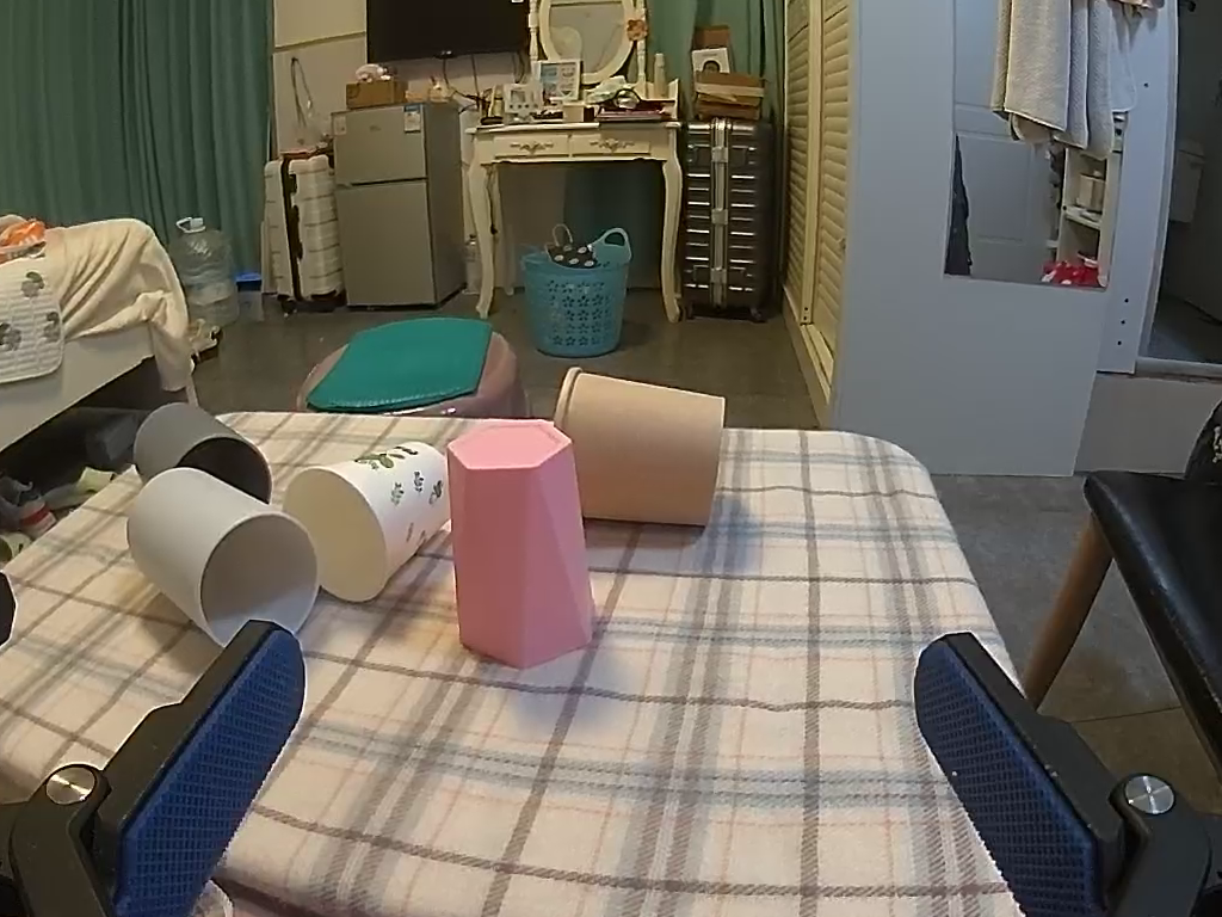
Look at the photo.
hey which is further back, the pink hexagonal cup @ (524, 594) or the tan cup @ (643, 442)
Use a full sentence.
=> Out of the pink hexagonal cup @ (524, 594) and the tan cup @ (643, 442), the one further from the camera is the tan cup.
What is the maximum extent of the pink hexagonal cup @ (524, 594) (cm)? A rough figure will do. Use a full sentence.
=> Physically, the pink hexagonal cup @ (524, 594) is about 11 centimeters in length.
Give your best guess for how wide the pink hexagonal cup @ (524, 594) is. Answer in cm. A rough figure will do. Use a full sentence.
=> The real width of the pink hexagonal cup @ (524, 594) is roughly 6 centimeters.
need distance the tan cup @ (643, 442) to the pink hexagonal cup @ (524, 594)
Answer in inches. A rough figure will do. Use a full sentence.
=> The straight-line distance between the tan cup @ (643, 442) and the pink hexagonal cup @ (524, 594) is 5 inches.
